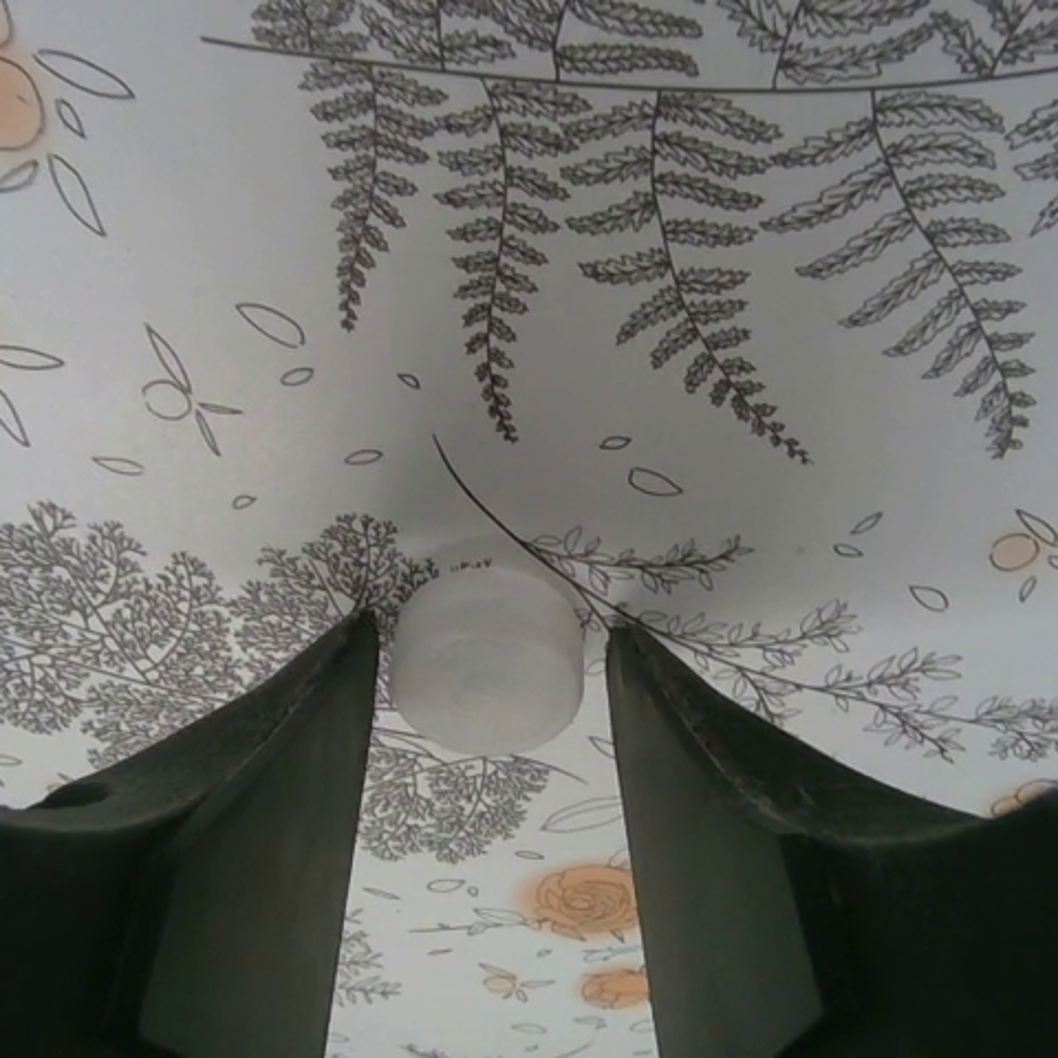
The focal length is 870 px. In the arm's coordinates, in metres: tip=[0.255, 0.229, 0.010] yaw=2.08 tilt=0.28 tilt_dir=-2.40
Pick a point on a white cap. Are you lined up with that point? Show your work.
White cap: pixel (488, 668)
Where the gripper would land: (487, 637)
Gap right in the picture ≈ 0.001 m
Gap up in the picture ≈ 0.004 m
Picture right, in the arm's axes = (cos(yaw), sin(yaw)) = (cos(2.08), sin(2.08)) = (-0.487, 0.873)
Picture up, in the arm's axes = (-sin(yaw), cos(yaw)) = (-0.873, -0.487)
Move = gap right · picture right + gap up · picture up = 0.001 · (-0.487, 0.873) + 0.004 · (-0.873, -0.487) = (-0.004, -0.001) m
Target = tip + move = (0.255, 0.229) + (-0.004, -0.001) = (0.251, 0.228) m
Distance to move = √((-0.004)² + (-0.001)²) = 0.004 m
Lined up (within 0.02 m)? 0.004 < 0.02, so yes
